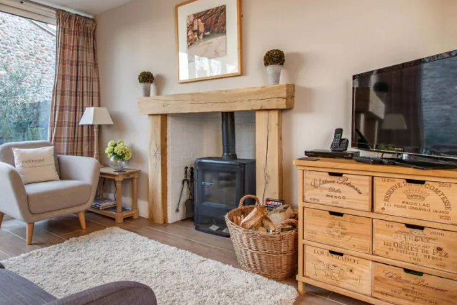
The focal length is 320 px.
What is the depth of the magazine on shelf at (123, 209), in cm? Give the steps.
Edge pixels: (104, 209), (132, 209)
True size ≈ 30.5 cm
Apparent size = 132 − 104 = 28 px
Depth = focal length × true size ÷ apparent size = 320 × 30.5 ÷ 28 = 348.6 cm
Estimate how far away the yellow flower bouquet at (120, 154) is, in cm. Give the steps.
Edge pixels: (120, 139), (120, 169)
True size ≈ 32.5 cm
Apparent size = 169 − 139 = 30 px
Depth = focal length × true size ÷ apparent size = 320 × 32.5 ÷ 30 = 346.7 cm
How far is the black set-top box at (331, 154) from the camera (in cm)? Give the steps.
Edge pixels: (304, 153), (358, 155)
True size ≈ 33.5 cm
Apparent size = √((358 − 304)² + (155 − 153)²) = 54 px
Depth = focal length × true size ÷ apparent size = 320 × 33.5 ÷ 54 = 198.5 cm
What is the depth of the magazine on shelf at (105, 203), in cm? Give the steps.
Edge pixels: (92, 203), (116, 204)
True size ≈ 25.8 cm
Apparent size = √((116 − 92)² + (204 − 203)²) = 24 px
Depth = focal length × true size ÷ apparent size = 320 × 25.8 ÷ 24 = 344.0 cm
